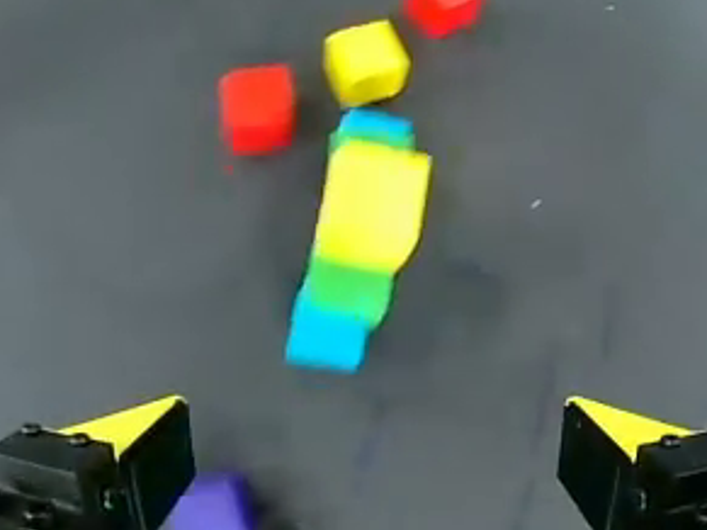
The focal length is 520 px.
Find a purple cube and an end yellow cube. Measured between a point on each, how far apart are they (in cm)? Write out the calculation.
Purple cube: pixel (215, 516), depth ≈ 17.6 cm
End yellow cube: pixel (375, 183), depth ≈ 16.3 cm
Gap in the image plane ≈ 14.8 cm
Depth gap = 17.6 - 16.3 = 1.3 cm
Total distance = √(gap in the image plane² + depth gap²) = √(14.8² + 1.3²) = 14.9 cm
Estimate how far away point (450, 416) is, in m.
0.232
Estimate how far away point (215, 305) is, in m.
0.230
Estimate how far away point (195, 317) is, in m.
0.226
